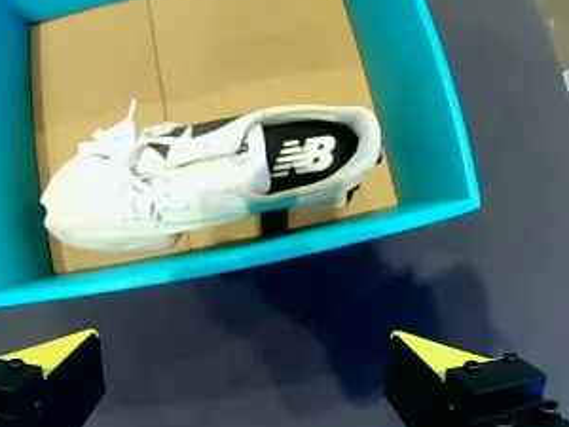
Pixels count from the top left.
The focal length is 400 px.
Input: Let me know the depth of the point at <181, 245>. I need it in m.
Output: That's 0.369 m.
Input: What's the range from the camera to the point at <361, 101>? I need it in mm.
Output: It's about 394 mm away.
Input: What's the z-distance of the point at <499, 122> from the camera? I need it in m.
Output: Depth: 0.423 m.
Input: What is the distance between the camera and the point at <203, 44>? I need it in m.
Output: Maybe 0.374 m.
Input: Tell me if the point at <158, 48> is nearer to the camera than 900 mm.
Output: Yep
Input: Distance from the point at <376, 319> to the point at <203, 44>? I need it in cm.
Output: The distance is about 33.3 cm.
